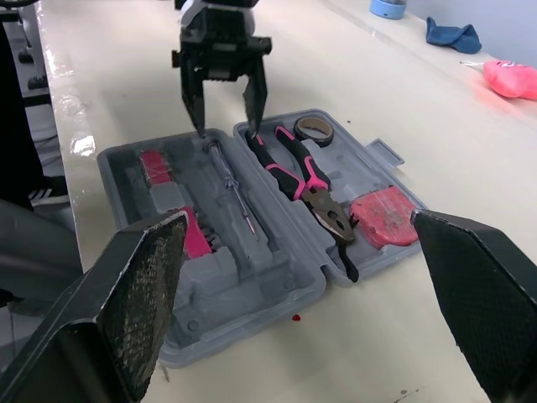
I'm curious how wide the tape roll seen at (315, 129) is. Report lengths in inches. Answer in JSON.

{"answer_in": 1.7}

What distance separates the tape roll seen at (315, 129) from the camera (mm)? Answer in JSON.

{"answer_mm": 359}

